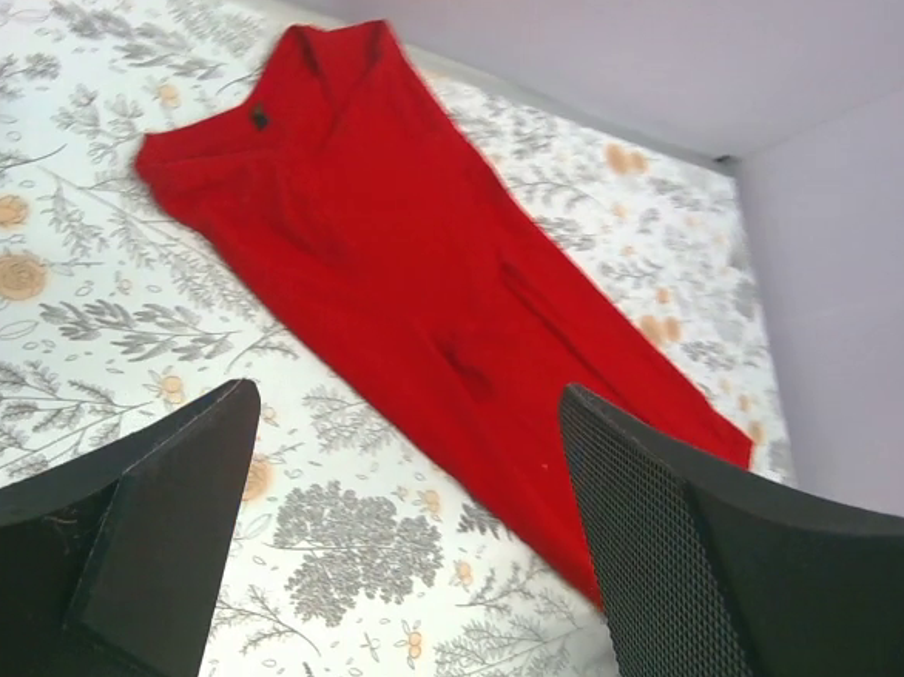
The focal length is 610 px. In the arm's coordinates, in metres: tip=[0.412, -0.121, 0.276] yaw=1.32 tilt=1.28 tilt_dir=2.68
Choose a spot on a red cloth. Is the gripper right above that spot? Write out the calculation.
Red cloth: at (337, 188)
Where the gripper would land: (158, 473)
Gap right in the picture ≈ 0.098 m
Gap up in the picture ≈ 0.217 m
Picture right, in the arm's axes = (cos(yaw), sin(yaw)) = (cos(1.32), sin(1.32)) = (0.248, 0.969)
Picture up, in the arm's axes = (-sin(yaw), cos(yaw)) = (-0.969, 0.248)
Move = gap right × picture right + gap up × picture up = 0.098 × (0.248, 0.969) + 0.217 × (-0.969, 0.248) = (-0.186, 0.149) m
New position = tip + move = (0.412, -0.121) + (-0.186, 0.149) = (0.226, 0.028) m
Distance to move = √((-0.186)² + 0.149²) = 0.238 m
Lined up (within 0.02 m)? 0.238 ≥ 0.02, so no
